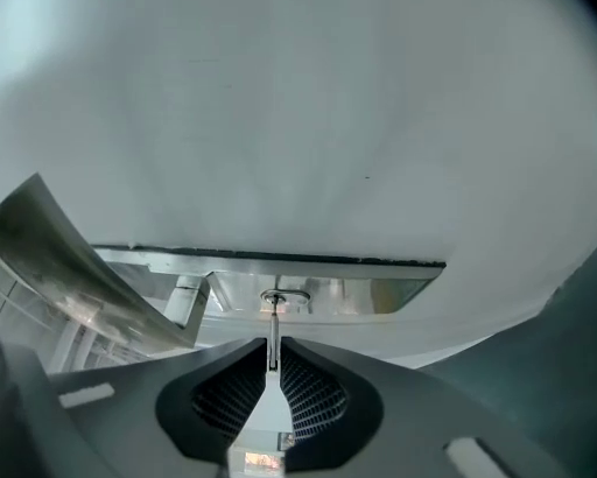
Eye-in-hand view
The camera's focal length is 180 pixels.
distance from camera to the keyhole seen at <273, 301>? Answer: Close to 14.5 cm.
So how far away from us is point <227, 252> in this picture? Answer: Maybe 12.3 cm.
From this vantage point, how far off is point <303, 264>? Answer: Around 13.3 cm.
Work out how far point <392, 162> is from the camera's viewpoint. Answer: 8.1 cm, roughly.
